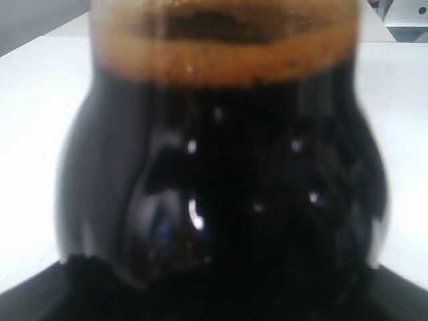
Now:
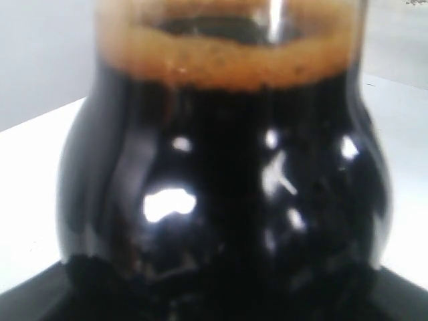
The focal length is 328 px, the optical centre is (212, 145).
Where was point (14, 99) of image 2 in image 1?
out of view
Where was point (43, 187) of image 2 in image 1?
out of view
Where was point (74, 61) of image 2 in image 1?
out of view
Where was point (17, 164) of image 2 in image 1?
out of view
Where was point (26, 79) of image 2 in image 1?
out of view
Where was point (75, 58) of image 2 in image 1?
out of view
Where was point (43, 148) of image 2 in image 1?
out of view
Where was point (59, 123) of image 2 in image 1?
out of view
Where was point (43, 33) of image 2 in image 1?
out of view
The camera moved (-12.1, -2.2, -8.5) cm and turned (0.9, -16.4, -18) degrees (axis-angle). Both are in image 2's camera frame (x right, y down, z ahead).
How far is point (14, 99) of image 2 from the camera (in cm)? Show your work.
Match in image 1: out of view, so can't triangulate
Estimated depth ≈ 48.2 cm
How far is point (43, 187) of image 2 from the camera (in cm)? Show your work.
Match in image 1: out of view, so can't triangulate
Estimated depth ≈ 37.0 cm
